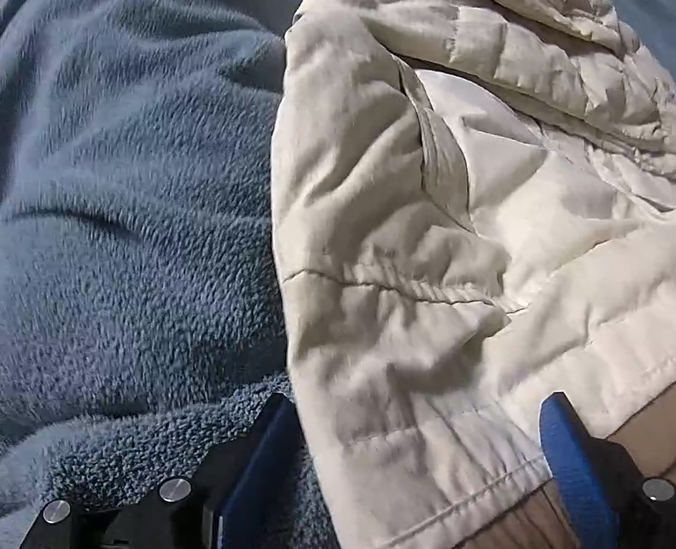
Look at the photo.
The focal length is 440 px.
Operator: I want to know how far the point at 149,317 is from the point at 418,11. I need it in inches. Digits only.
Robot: 10.5
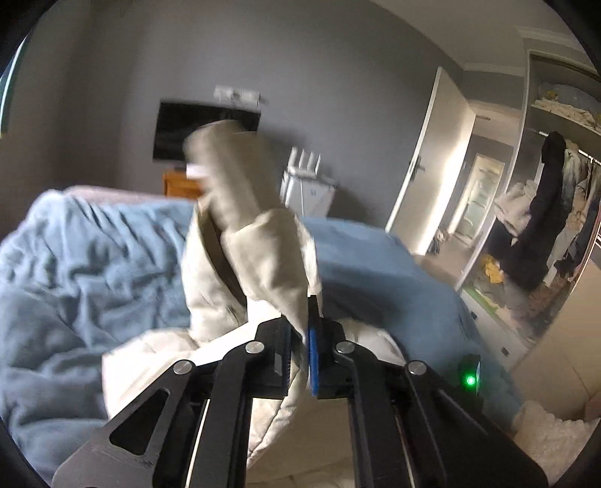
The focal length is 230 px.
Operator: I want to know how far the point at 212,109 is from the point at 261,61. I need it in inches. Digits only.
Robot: 20.8
